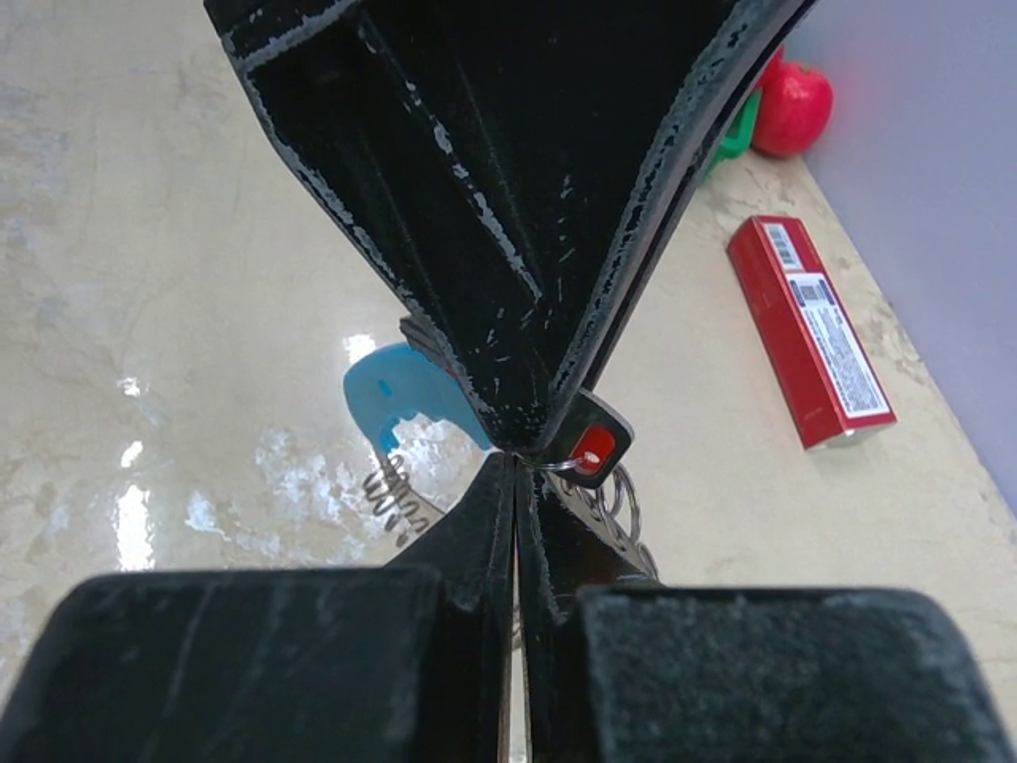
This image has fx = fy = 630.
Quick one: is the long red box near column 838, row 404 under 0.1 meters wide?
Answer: yes
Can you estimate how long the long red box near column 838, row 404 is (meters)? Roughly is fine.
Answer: about 0.19 meters
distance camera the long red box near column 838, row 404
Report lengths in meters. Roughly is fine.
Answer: about 0.43 meters
